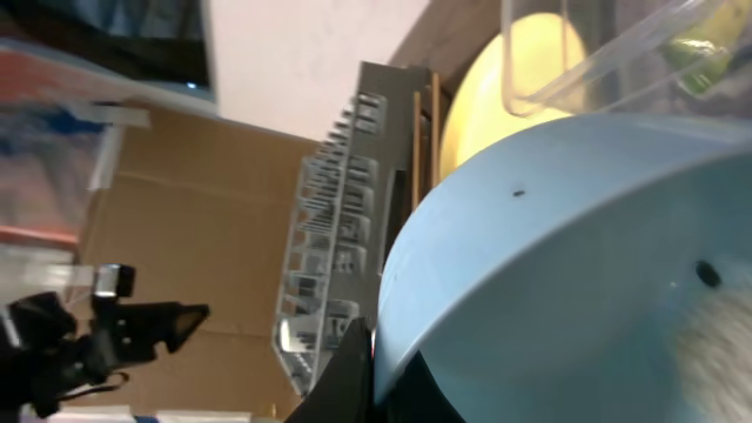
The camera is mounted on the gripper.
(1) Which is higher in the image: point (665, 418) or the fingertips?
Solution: The fingertips.
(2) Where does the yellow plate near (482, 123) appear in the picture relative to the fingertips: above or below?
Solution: Above.
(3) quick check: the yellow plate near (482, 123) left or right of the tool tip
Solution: Right.
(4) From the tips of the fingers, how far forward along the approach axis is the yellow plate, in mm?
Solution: 307 mm.
